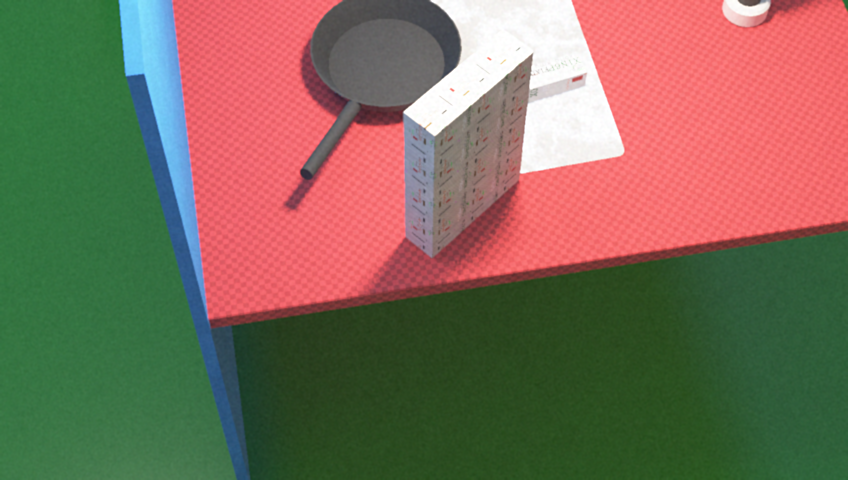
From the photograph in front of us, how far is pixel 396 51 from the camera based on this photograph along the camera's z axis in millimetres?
2269

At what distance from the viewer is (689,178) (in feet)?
7.035

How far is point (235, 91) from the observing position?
2229 mm

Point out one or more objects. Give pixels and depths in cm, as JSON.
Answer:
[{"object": "box", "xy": [465, 142], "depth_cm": 189.8}]

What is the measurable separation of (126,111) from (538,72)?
3.695ft

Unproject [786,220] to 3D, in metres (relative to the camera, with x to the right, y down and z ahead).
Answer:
(0.543, -0.029, 2.104)

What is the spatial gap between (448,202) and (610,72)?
43.7 cm

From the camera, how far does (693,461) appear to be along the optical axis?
2565 millimetres

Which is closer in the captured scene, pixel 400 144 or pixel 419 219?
pixel 419 219

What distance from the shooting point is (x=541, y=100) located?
2222 millimetres

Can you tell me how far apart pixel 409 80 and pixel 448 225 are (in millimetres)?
315

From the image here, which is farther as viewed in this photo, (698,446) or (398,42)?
(698,446)

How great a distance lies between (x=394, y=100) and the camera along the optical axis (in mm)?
2215

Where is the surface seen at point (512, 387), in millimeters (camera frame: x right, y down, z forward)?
(166, 277, 2643)

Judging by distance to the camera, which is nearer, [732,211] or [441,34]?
[732,211]

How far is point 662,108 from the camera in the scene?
221.6 cm

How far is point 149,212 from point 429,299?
602 mm

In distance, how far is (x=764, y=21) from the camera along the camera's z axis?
2313mm
